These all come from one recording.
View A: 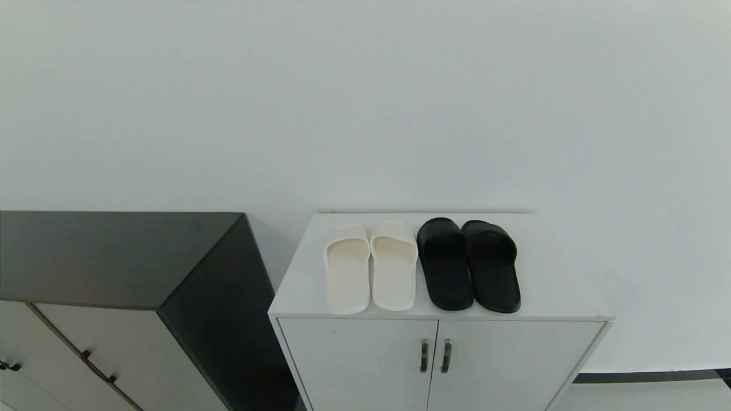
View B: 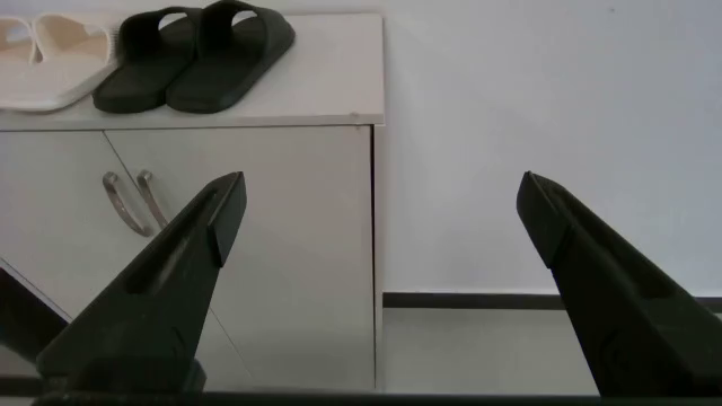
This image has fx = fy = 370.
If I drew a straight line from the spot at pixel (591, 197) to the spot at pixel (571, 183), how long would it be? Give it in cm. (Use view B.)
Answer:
Estimated: 8.9 cm.
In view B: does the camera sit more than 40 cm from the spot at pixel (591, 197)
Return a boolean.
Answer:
True
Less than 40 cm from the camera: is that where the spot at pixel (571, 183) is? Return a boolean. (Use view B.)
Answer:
False
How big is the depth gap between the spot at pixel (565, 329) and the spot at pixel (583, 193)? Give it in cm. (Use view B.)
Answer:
The spot at pixel (565, 329) sits 16.6 cm further back.
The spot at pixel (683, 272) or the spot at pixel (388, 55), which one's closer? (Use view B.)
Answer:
The spot at pixel (388, 55), it seems.
